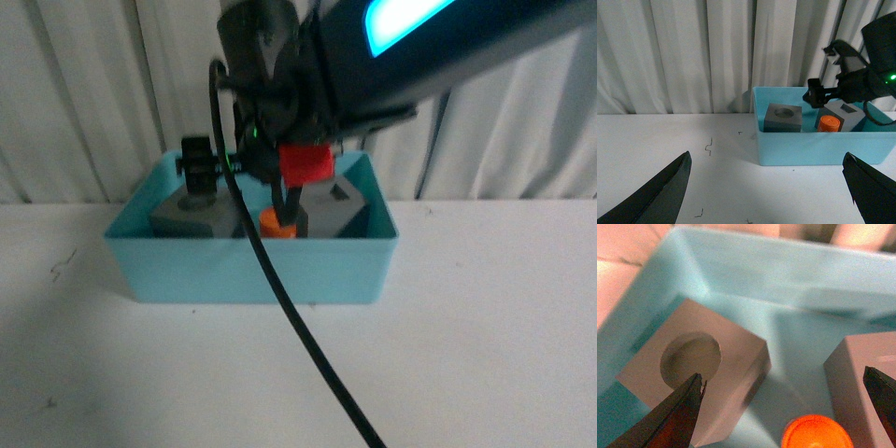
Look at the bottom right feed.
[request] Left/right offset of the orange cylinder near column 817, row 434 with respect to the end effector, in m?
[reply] Estimate: 0.033 m to the right.
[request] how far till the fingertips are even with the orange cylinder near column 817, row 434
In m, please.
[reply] 0.008 m or so.
